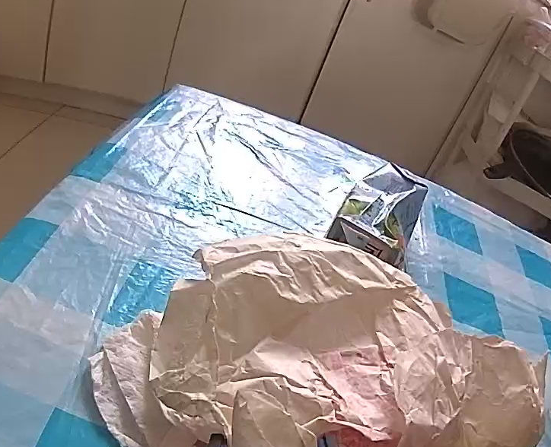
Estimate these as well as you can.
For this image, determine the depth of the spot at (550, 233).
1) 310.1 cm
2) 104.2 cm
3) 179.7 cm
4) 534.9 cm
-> 2
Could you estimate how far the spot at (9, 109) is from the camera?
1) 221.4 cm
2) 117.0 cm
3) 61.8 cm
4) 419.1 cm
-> 2
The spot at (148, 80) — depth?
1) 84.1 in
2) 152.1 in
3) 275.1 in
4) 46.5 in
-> 4
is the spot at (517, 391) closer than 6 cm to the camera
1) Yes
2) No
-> 2
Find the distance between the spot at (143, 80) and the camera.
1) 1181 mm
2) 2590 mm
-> 1
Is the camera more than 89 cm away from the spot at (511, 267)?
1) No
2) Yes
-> 1
